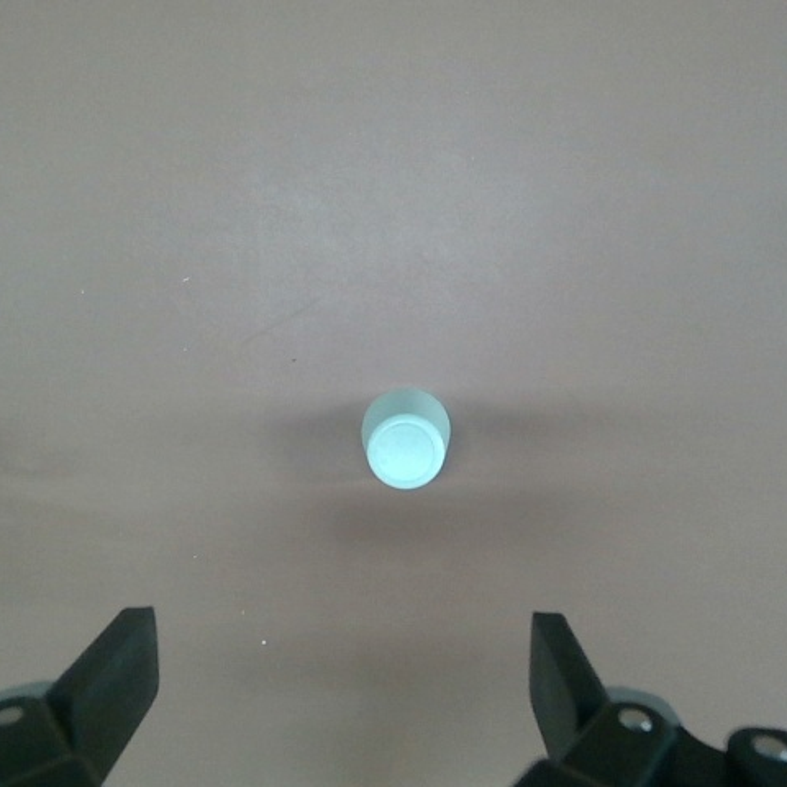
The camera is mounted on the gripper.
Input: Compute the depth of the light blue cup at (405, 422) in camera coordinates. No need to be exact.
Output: 455 mm
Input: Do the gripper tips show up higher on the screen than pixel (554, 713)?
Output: yes
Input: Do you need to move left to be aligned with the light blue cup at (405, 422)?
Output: no
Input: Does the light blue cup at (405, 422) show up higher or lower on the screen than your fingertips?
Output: higher
